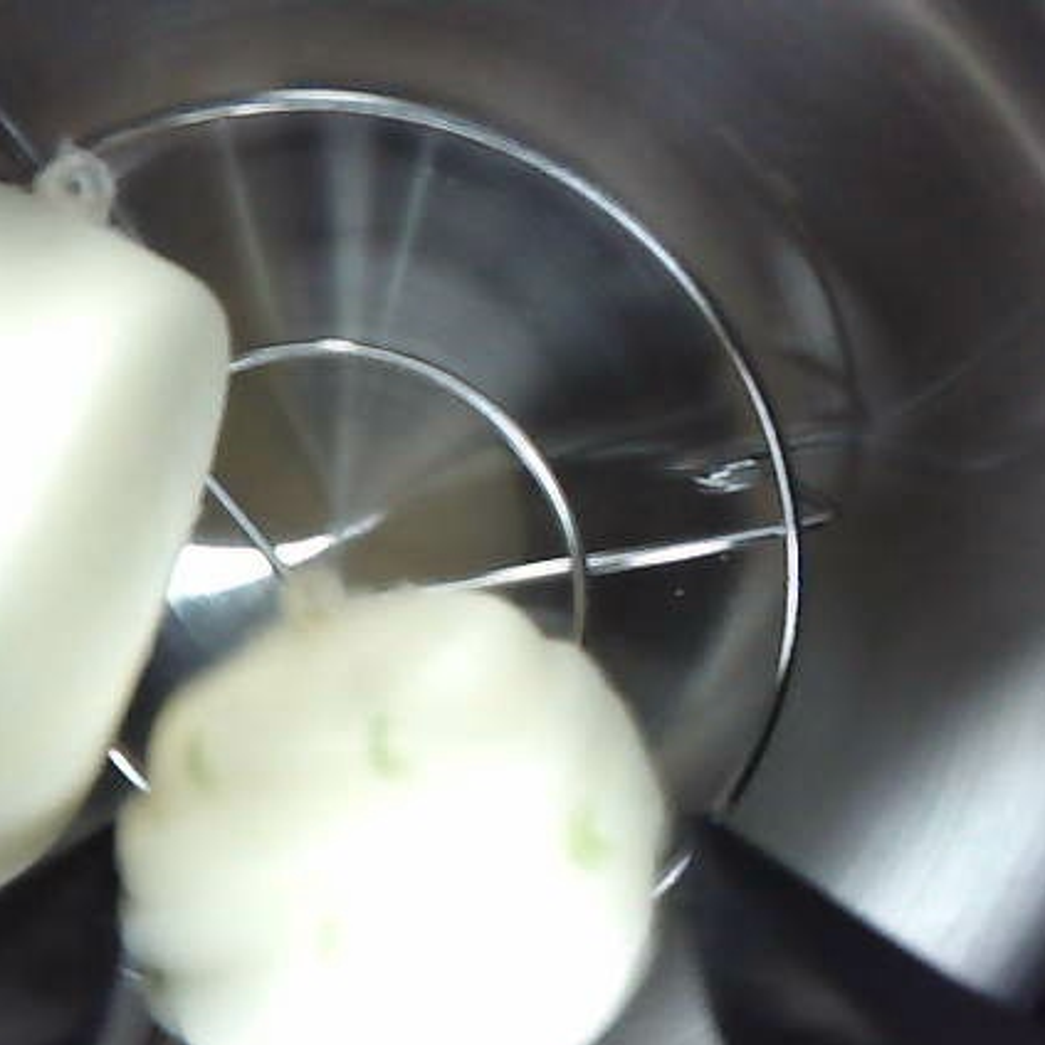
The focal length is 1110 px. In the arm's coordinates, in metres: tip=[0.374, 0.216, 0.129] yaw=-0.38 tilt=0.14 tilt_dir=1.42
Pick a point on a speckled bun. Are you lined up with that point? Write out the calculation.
Speckled bun: pixel (389, 851)
Going straight down, the gripper lands at: (416, 857)
Offset right in the picture: about -0.003 m
Offset up in the picture: about 0.010 m
Picture right, in the arm's axes = (cos(yaw), sin(yaw)) = (cos(-0.38), sin(-0.38)) = (0.929, -0.371)
Picture up, in the arm's axes = (-sin(yaw), cos(yaw)) = (0.371, 0.929)
Move = offset right * picture right + offset up * picture up = -0.003 * (0.929, -0.371) + 0.010 * (0.371, 0.929) = (0.001, 0.010) m
Goal = tip + move = (0.374, 0.216) + (0.001, 0.010) = (0.375, 0.226) m
Distance to move = sqrt(0.001^2 + 0.010^2) = 0.010 m
Lined up (within 0.02 m)? 0.010 < 0.02, so yes
